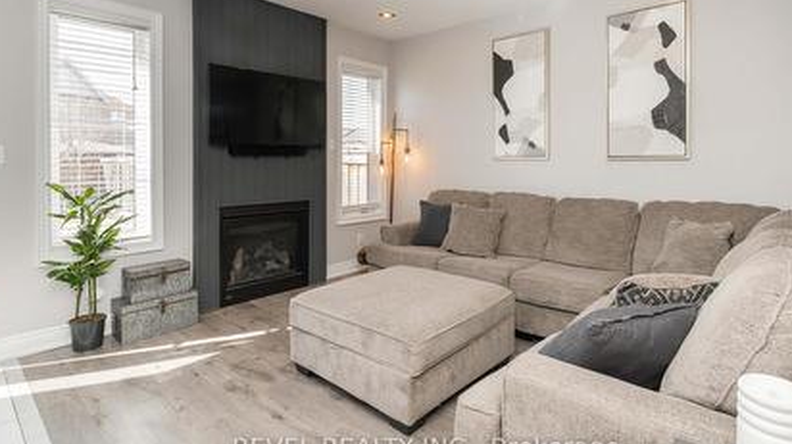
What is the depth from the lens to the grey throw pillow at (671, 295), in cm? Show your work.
Opposite edges: (615, 294), (711, 293)
Real size across the line of sight: about 35.5 cm
Size in pixels = sqrt((711 - 615)^2 + (294 - 293)^2) = 96 px
Focal length: about 440 px
Distance from the camera = focal length * real size / size in pixels = 440 * 35.5 / 96 = 162.7 cm
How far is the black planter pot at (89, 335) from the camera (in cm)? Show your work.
Opposite edges: (87, 314), (87, 352)
Real size across the line of sight: about 24.0 cm
Size in pixels = 352 - 314 = 38 px
Distance from the camera = focal length * real size / size in pixels = 440 * 24.0 / 38 = 277.9 cm
